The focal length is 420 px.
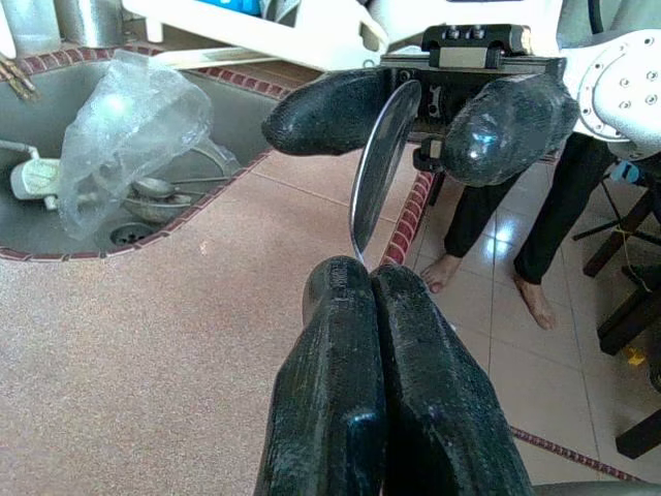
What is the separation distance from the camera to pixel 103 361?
0.211 metres

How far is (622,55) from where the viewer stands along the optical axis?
0.216 meters

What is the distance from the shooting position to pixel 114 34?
58.9 cm

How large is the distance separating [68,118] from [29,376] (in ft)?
1.568

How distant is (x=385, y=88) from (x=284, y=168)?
22.1 centimetres

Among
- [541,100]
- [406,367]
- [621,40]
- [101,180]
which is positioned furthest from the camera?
[101,180]

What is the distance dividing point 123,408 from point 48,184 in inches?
17.39

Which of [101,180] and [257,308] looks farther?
[101,180]

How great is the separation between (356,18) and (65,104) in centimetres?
40.0

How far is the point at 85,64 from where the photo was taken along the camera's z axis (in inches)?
21.81

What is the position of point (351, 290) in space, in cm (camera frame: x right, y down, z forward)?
(0.4, 0.8, 7.9)

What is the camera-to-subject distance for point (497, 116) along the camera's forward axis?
109mm

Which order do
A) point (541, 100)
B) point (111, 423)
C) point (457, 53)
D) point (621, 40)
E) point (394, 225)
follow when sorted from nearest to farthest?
point (541, 100) < point (457, 53) < point (111, 423) < point (621, 40) < point (394, 225)

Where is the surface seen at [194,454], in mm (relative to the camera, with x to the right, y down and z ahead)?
(-62, 93, 185)

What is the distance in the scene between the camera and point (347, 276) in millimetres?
85

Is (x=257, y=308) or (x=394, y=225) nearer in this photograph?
(x=257, y=308)

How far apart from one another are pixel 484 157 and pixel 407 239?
0.849 feet

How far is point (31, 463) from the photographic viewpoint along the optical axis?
0.172 m

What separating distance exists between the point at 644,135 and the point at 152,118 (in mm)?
522

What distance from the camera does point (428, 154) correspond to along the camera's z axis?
19.2 cm

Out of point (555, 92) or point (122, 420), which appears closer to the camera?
point (555, 92)

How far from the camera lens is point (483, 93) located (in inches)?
4.65

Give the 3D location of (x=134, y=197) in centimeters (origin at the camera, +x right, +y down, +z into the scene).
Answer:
(-25.7, -6.3, 53.7)
